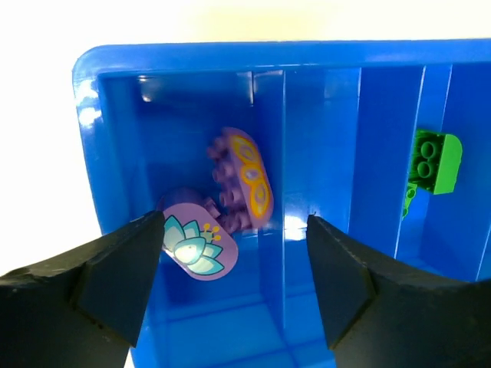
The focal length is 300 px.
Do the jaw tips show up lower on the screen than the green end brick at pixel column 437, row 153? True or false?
True
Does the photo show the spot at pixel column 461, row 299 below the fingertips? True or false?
True
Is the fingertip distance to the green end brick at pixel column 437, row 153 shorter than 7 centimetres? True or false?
False
